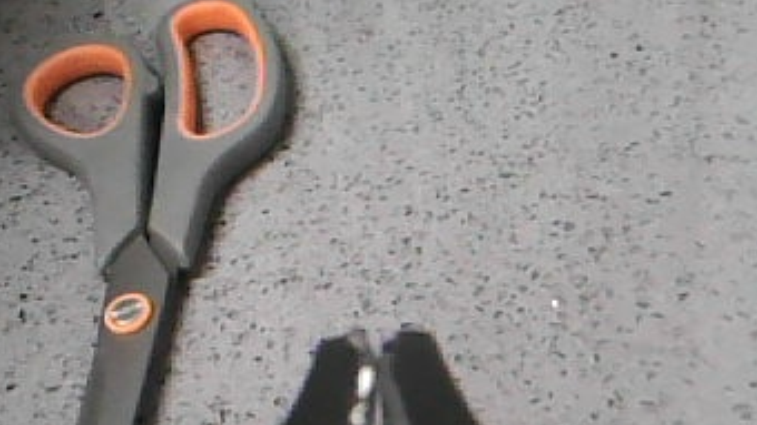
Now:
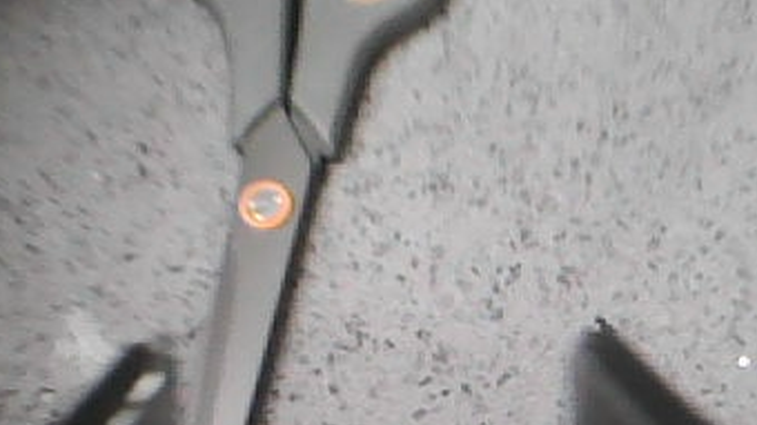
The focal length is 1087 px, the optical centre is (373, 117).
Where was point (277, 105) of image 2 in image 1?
[136, 234]
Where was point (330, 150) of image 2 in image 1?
[187, 262]
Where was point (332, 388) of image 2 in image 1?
out of view
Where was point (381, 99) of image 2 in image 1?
[235, 221]
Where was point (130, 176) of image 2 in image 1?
[10, 321]
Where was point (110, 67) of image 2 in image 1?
out of view
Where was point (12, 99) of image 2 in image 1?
out of view
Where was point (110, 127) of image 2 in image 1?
out of view
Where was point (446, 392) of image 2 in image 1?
out of view
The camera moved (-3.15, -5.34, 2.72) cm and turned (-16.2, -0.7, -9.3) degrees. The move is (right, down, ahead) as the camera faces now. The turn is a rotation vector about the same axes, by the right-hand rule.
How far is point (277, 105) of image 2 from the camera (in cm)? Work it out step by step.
Match in image 1: (136, 234)
Lens distortion: small
With the camera's turn undone = (136, 234) rotated by (16.2, 0.7, 9.3) degrees = (156, -114)
Parallax in y = -114 - 105 = -219 px
Pixels from centre = -114 - 117 = -231 px
Depth = (focal length * move down - pixels from centre * move ahead) / parallax = (1087 * (-5.34) - (-231) * 2.72) / (-219) = (-5804.58 - (-628.32)) / (-219) = -5176.26 / (-219) = 23.6 cm
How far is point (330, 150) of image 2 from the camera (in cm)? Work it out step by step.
Match in image 1: (187, 262)
Lens distortion: small
With the camera's turn undone = (187, 262) rotated by (16.2, 0.7, 9.3) degrees = (204, -77)
Parallax in y = -77 - 150 = -227 px
Pixels from centre = -77 - 117 = -194 px
Depth = (focal length * move down - pixels from centre * move ahead) / parallax = (1087 * (-5.34) - (-194) * 2.72) / (-227) = (-5804.58 - (-527.68)) / (-227) = -5276.9 / (-227) = 23.2 cm
